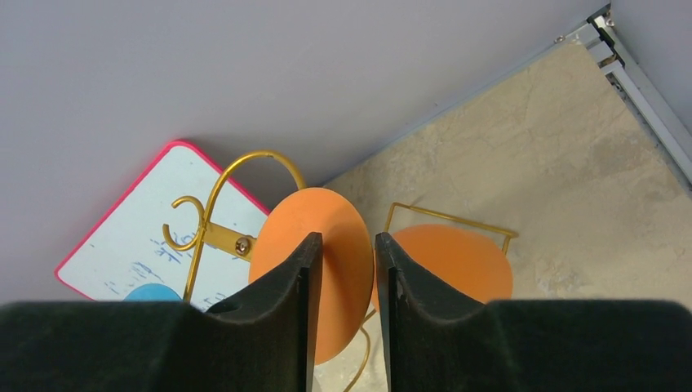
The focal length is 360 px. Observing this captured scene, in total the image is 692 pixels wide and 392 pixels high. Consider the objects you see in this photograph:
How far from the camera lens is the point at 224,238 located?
0.653 ft

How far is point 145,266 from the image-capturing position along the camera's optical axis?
52.8cm

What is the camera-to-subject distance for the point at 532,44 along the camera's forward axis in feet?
1.412

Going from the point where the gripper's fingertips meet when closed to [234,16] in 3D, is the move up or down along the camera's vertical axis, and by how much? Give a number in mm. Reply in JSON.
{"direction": "up", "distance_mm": 164}

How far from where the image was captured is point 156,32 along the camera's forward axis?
0.276 metres

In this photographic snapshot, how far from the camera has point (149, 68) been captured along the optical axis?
0.995 feet

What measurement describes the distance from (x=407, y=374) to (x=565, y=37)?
0.494 metres

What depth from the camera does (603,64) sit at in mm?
405

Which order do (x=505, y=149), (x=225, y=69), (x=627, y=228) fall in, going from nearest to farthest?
(x=225, y=69), (x=627, y=228), (x=505, y=149)

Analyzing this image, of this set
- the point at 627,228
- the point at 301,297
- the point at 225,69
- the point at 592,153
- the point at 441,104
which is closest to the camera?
the point at 301,297

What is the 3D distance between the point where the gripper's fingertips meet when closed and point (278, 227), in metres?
0.035

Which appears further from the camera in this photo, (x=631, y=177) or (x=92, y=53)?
(x=631, y=177)

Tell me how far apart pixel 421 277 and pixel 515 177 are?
0.386 metres

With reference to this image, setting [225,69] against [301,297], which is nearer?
[301,297]

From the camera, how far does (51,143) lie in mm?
352

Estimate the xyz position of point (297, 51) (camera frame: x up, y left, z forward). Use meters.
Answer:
(0.142, 0.052, 0.333)

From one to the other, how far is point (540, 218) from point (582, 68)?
7.18 inches

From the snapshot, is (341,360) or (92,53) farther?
(341,360)

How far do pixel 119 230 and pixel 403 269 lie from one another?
0.514 m

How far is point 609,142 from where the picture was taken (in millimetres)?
382

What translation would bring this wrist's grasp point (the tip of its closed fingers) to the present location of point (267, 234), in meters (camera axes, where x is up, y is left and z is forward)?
(0.000, 0.038, 0.016)

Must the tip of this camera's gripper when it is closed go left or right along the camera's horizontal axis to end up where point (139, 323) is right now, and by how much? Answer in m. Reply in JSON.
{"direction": "left", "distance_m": 0.018}

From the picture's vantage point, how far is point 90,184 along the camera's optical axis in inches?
17.04

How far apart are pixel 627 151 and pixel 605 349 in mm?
439

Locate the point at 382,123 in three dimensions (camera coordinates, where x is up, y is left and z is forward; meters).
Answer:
(0.109, -0.041, 0.495)

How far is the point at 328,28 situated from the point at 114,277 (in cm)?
50.7

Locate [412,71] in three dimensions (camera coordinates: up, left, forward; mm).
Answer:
(152, -70, 413)
